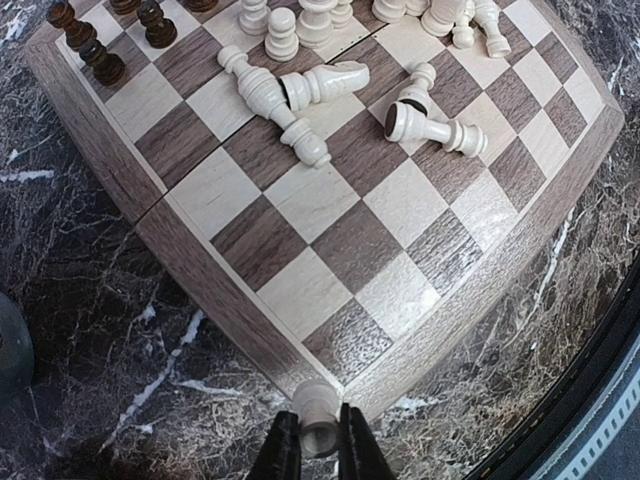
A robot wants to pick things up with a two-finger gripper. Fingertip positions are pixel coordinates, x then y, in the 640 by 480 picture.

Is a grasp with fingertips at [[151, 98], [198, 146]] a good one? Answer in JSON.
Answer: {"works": false, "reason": "misses"}

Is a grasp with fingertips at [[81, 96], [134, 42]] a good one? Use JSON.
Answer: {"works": true}

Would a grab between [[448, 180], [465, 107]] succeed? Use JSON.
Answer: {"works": true}

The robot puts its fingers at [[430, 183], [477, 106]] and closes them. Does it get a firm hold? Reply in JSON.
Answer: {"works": true}

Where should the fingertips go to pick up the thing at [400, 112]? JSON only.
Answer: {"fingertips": [[360, 135], [489, 126]]}

